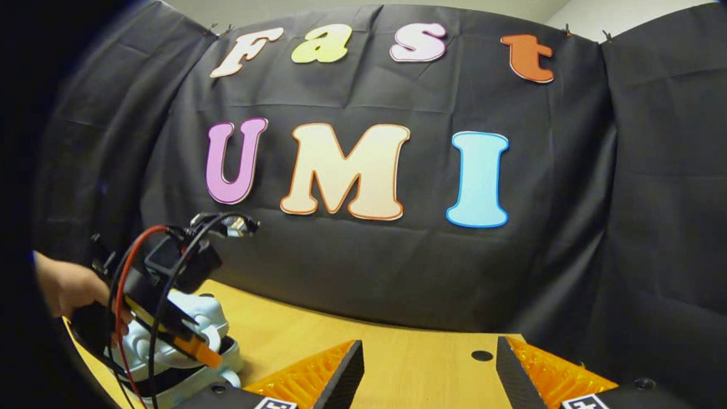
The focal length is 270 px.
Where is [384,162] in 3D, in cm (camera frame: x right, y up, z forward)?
(5.8, 13.9, 76.6)

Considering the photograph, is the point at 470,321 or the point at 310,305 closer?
the point at 470,321

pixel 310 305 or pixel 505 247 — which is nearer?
pixel 505 247

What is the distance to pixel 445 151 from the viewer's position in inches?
28.98

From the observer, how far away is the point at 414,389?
40.9cm

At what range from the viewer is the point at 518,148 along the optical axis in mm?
684

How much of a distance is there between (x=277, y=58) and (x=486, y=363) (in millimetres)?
1356

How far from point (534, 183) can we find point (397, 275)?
0.506 metres

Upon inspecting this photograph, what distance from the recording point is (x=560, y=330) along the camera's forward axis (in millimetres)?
613

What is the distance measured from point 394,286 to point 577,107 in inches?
36.05

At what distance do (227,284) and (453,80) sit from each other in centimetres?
111.6

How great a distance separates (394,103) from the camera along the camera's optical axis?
787 mm

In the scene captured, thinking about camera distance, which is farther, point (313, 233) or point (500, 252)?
point (313, 233)

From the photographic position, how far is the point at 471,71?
2.454 feet

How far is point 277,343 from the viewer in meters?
0.556

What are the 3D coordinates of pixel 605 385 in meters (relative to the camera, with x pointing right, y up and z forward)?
(0.093, -0.086, 0.049)

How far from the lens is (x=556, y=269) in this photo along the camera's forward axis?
637 mm
